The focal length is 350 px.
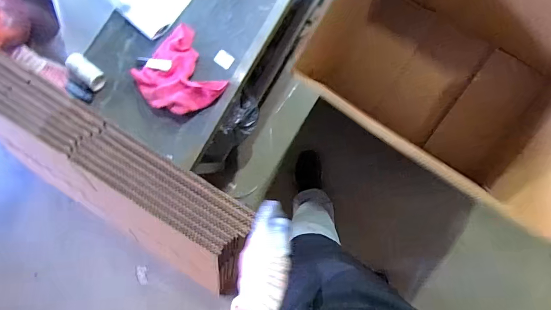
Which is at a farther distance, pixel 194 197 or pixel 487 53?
pixel 487 53

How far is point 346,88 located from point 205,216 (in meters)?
0.704

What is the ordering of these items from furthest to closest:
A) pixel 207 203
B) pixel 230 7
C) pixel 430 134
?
pixel 430 134 → pixel 230 7 → pixel 207 203

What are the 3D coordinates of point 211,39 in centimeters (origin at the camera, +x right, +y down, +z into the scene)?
(-14.9, -26.8, 80.4)

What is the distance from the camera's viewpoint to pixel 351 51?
1101 mm

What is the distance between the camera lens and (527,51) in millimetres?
938

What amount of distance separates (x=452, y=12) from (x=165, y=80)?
809 mm

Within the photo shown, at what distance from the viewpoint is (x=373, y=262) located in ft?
3.548

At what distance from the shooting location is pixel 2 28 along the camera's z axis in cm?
75.0

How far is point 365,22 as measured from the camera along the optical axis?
1063 mm

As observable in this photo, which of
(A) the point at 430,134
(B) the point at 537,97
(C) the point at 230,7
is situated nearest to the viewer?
(C) the point at 230,7

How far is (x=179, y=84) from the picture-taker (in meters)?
0.775

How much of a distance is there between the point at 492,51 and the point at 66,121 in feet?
3.595

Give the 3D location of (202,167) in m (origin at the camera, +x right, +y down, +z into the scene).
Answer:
(-0.218, 0.037, 1.031)

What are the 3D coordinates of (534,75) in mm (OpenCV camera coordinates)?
(715, -219, 958)

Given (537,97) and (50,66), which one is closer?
(50,66)

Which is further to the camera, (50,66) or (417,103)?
(417,103)

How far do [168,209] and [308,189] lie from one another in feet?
1.798

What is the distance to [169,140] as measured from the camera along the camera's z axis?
2.638 feet

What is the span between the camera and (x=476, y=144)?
1.104 m

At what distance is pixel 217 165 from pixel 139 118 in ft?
1.021

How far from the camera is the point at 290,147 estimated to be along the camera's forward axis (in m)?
1.201

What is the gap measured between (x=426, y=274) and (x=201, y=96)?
0.880m
